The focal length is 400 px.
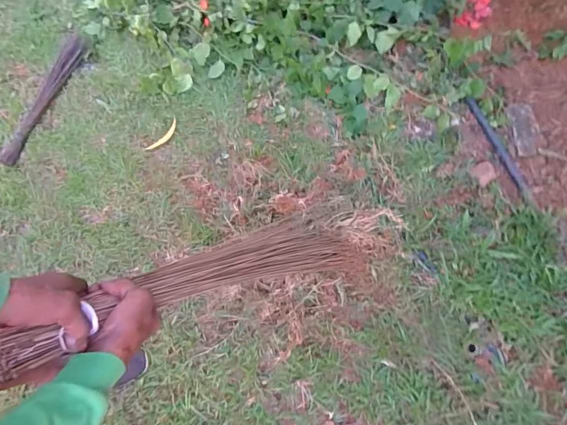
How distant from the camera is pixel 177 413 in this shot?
0.90 m

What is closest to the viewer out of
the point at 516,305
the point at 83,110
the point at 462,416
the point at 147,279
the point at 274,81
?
the point at 147,279

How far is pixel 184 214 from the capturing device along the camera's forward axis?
1.12 metres

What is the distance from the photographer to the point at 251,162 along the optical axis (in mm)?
1082

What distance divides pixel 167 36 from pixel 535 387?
1.45 metres

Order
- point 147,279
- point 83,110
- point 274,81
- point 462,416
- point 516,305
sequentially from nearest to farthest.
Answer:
point 147,279 → point 462,416 → point 516,305 → point 274,81 → point 83,110

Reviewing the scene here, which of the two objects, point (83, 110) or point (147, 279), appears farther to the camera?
point (83, 110)

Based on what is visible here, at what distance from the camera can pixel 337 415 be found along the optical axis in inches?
34.85

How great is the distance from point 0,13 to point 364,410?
219.5 centimetres

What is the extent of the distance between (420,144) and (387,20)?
425 mm

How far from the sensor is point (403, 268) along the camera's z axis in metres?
0.98

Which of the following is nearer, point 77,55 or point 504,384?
point 504,384

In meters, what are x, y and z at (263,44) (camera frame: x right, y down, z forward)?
(-0.065, -0.537, 1.272)

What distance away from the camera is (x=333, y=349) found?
934mm

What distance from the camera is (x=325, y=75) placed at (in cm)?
121.8

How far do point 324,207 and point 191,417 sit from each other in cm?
57.6

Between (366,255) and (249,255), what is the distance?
1.229ft

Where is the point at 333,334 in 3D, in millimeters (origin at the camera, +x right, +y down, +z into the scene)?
(118, 289, 948)

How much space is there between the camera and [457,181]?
3.505 ft

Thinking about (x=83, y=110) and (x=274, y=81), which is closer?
(x=274, y=81)

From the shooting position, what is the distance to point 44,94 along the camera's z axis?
4.668ft

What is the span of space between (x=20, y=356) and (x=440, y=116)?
1.17 m

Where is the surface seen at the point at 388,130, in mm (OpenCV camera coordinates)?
(304, -239, 1162)
